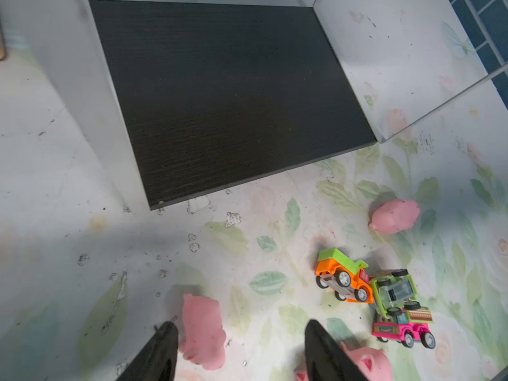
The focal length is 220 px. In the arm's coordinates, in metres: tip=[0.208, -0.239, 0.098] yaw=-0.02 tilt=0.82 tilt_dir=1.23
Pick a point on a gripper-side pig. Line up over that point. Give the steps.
Gripper-side pig: pixel (202, 329)
Spot straight below the gripper: (211, 305)
Gap right in the image ~ -0.007 m
Gap up in the image ~ -0.013 m
Image right, in the arm's axes = (cos(yaw), sin(yaw)) = (cos(-0.02), sin(-0.02)) = (1.000, -0.020)
Image up, in the arm's axes = (-sin(yaw), cos(yaw)) = (0.020, 1.000)
Move = gap right * image right + gap up * image up = -0.007 * (1.000, -0.020) + (-0.013) * (0.020, 1.000) = (-0.007, -0.013) m
New position = tip + move = (0.208, -0.239) + (-0.007, -0.013) = (0.201, -0.252) m
Length of the move = sqrt((-0.007)**2 + (-0.013)**2) = 0.015 m
Already lined up (within 0.02 m)? 0.015 < 0.02, so yes
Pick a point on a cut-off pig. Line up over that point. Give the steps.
Cut-off pig: pixel (369, 362)
Spot straight below the gripper: (211, 305)
Gap right in the image ~ 0.128 m
Gap up in the image ~ -0.043 m
Image right, in the arm's axes = (cos(yaw), sin(yaw)) = (cos(-0.02), sin(-0.02)) = (1.000, -0.020)
Image up, in the arm's axes = (-sin(yaw), cos(yaw)) = (0.020, 1.000)
Move = gap right * image right + gap up * image up = 0.128 * (1.000, -0.020) + (-0.043) * (0.020, 1.000) = (0.127, -0.046) m
New position = tip + move = (0.208, -0.239) + (0.127, -0.046) = (0.335, -0.285) m
Length of the move = sqrt(0.127**2 + (-0.046)**2) = 0.135 m
Already lined up (within 0.02 m)? 0.135 >= 0.02, so no
